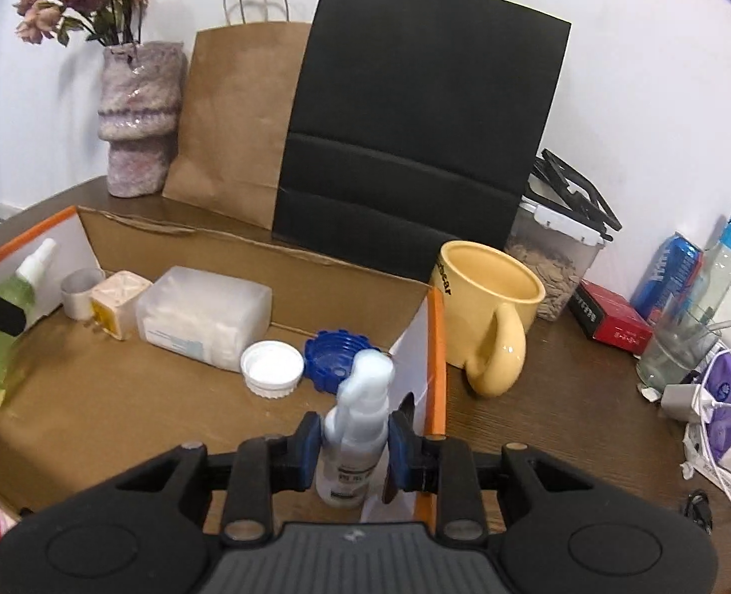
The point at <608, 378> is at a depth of 33.5 centimetres.
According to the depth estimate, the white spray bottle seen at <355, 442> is 12.9 centimetres from the camera.
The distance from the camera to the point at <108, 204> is 44.7 centimetres.
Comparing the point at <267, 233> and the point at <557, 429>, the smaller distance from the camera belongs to the point at <557, 429>.
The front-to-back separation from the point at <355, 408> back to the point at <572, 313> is 31.9 centimetres.
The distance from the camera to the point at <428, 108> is 32.8 centimetres.
